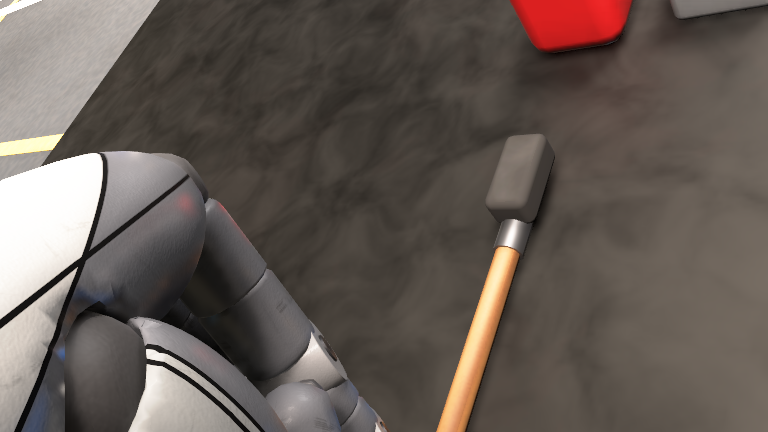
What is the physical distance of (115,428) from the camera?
0.259 ft

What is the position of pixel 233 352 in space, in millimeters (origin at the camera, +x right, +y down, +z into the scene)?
(-31, 28, 148)

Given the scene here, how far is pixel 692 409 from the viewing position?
350 mm

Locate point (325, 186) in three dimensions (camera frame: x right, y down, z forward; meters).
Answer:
(-0.051, -0.026, 0.618)

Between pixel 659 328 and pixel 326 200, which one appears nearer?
pixel 659 328

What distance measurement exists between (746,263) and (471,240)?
17.5cm

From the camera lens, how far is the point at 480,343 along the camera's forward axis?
1.375 ft

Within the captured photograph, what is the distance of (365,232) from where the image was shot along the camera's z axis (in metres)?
0.555

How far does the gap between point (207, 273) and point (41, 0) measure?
606.5 centimetres

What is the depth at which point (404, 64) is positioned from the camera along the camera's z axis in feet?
2.181

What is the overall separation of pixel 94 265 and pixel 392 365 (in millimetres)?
389

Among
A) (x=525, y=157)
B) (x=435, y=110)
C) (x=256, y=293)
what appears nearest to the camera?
(x=256, y=293)

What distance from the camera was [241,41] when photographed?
891 millimetres

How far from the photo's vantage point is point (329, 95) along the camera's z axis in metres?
0.704

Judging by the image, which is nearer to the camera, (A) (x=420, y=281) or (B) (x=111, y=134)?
(A) (x=420, y=281)

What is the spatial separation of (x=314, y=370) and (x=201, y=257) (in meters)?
0.035

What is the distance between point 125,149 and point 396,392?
0.581 meters

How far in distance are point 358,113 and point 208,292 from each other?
0.528 metres

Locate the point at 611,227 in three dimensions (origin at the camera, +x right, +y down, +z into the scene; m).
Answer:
(0.140, 0.007, 0.437)

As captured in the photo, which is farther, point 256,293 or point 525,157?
point 525,157

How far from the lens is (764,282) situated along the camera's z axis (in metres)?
0.367

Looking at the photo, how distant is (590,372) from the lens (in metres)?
0.389

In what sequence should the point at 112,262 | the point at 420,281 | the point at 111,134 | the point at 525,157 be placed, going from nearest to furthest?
the point at 112,262
the point at 525,157
the point at 420,281
the point at 111,134
